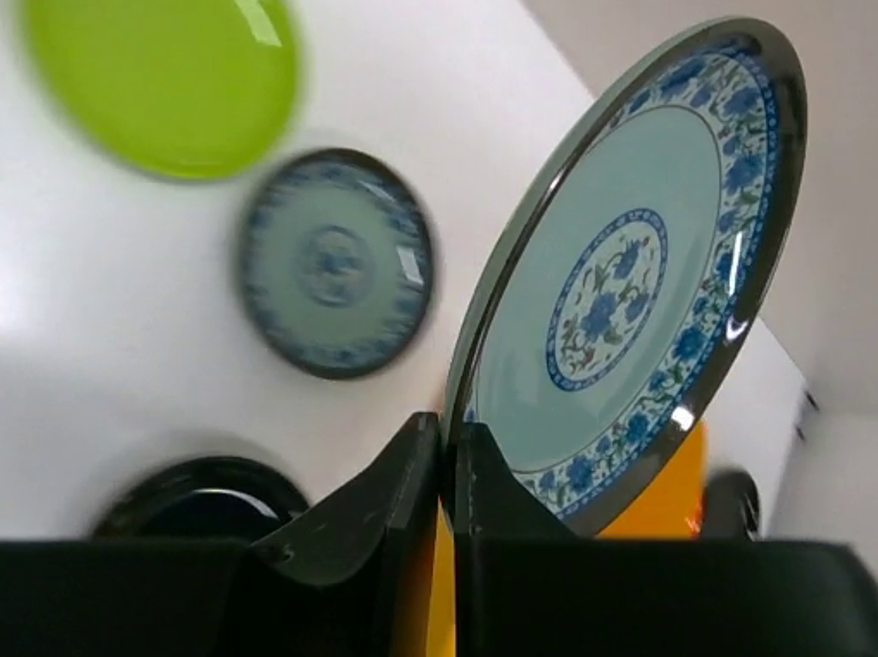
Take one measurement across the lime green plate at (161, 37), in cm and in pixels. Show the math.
Physical span: about 14.5 cm
Edges: (33, 56), (299, 56)
Apparent span = 299 - 33 = 266 px
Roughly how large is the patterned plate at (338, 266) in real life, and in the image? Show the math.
Physical span: about 14.9 cm
Edges: (337, 149), (337, 378)
Apparent span = 378 - 149 = 229 px
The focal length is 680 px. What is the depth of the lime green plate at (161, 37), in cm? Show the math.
Depth = focal length * physical span / apparent span = 680 * 14.5 / 266 = 37.1 cm
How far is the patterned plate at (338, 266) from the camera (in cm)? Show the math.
Depth = focal length * physical span / apparent span = 680 * 14.9 / 229 = 44.2 cm
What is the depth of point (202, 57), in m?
0.383
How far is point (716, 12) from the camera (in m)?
0.493
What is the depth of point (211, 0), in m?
0.384
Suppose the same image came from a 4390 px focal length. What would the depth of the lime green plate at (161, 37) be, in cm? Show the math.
Depth = focal length * physical span / apparent span = 4390 * 14.5 / 266 = 239.3 cm
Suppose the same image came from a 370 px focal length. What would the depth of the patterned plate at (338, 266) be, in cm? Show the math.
Depth = focal length * physical span / apparent span = 370 * 14.9 / 229 = 24.1 cm
